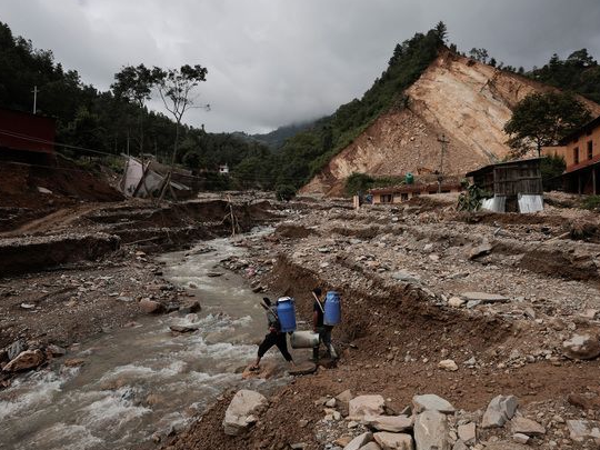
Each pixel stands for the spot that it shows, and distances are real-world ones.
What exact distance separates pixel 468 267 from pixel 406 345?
4.24 m

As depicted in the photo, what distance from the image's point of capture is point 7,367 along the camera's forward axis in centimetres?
752

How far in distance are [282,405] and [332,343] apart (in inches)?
132

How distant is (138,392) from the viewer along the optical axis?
692 centimetres

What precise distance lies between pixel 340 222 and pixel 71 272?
14602 mm

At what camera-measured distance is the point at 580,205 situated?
1992cm

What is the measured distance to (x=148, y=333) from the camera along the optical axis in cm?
975

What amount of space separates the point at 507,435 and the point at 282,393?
314cm

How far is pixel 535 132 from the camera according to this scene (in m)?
34.8

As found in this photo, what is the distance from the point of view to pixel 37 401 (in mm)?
6712

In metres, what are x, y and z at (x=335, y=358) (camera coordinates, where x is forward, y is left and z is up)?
(7.66, -0.75, -2.84)

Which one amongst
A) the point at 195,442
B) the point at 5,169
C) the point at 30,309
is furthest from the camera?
the point at 5,169

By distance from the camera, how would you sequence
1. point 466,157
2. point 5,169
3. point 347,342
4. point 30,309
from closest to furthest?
point 347,342
point 30,309
point 5,169
point 466,157

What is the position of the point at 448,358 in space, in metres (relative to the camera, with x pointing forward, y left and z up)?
(6.55, -2.72, -2.44)

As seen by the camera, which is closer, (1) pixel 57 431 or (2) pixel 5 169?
(1) pixel 57 431

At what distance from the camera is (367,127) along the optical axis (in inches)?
2478

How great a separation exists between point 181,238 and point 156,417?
1791 cm

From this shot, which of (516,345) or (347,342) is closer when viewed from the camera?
(516,345)

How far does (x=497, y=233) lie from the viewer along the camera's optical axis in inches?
531

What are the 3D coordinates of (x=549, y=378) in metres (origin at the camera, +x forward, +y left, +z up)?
(4.85, -3.41, -2.09)

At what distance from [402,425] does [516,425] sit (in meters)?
1.20

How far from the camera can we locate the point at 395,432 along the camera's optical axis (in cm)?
412

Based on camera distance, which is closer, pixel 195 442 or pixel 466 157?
pixel 195 442
